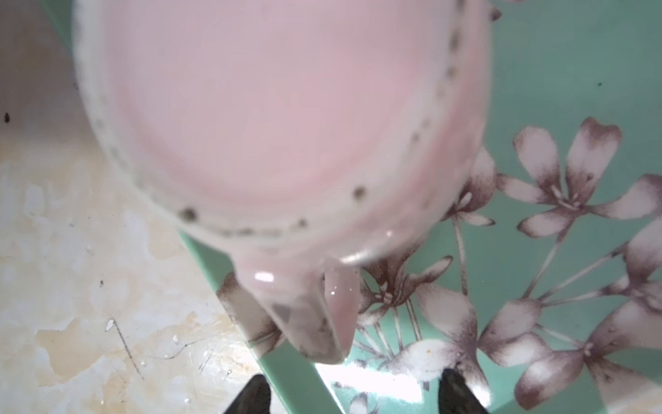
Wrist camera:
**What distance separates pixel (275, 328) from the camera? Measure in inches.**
5.8 inches.

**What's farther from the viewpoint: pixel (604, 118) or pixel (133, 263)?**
Pixel (133, 263) is farther.

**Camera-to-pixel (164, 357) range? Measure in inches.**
Looks like 6.7 inches.

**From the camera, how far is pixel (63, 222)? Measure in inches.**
Depth: 7.2 inches.

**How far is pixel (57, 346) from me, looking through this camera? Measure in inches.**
I'd say 7.3 inches.

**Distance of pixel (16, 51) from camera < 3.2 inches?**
No.

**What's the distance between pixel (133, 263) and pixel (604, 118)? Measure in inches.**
Roughly 9.0 inches in a straight line.

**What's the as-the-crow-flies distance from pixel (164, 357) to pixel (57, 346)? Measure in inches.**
Around 2.6 inches.

